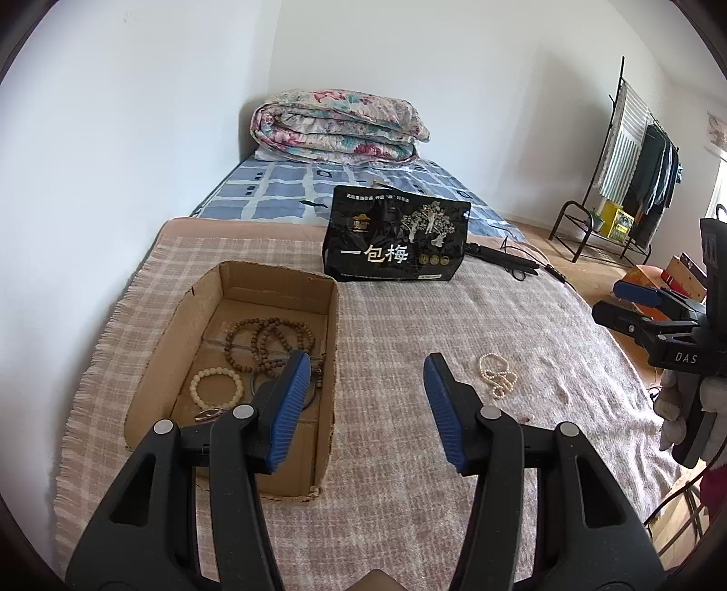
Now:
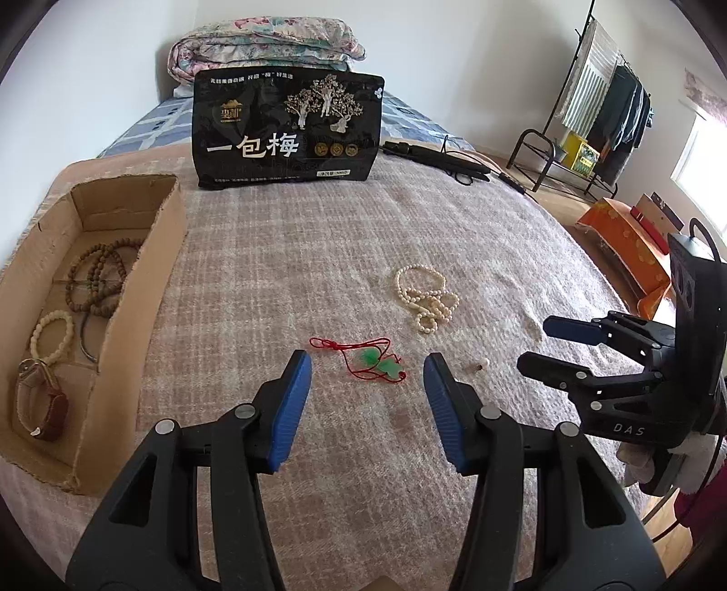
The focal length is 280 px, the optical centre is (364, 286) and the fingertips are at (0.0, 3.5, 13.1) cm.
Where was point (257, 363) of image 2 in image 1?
[403, 416]
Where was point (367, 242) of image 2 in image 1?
[459, 336]
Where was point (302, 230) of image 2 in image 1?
[417, 326]
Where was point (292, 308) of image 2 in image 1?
[420, 382]
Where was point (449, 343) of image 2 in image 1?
[510, 405]
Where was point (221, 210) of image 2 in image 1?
[352, 303]
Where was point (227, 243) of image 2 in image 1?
[366, 332]
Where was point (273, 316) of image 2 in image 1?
[409, 387]
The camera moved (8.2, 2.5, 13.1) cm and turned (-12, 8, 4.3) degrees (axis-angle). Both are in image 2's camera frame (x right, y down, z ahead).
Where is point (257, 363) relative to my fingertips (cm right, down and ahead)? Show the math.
Same point in image 1: (403, 416)
Lens distortion: too large to triangulate
Depth ≈ 17.5 cm
Right of the camera ≈ -7.3 cm
Down from the camera ≈ 5.2 cm
Offset = (right, down, depth) - fingertips = (-7.3, 5.2, 17.5) - (0.0, 3.5, 13.1) = (-7.3, 1.7, 4.4) cm
Would closing now pinch that exact spot? no
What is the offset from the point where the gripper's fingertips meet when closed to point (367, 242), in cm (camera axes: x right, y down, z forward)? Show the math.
Same point in image 1: (459, 336)
Lens distortion: too large to triangulate
Depth ≈ 28.3 cm
Right of the camera ≈ 0.3 cm
Down from the camera ≈ -4.6 cm
Offset = (right, down, depth) - fingertips = (0.3, -4.6, 28.3) - (0.0, 3.5, 13.1) = (0.3, -8.1, 15.2) cm
Would closing now pinch that exact spot? no
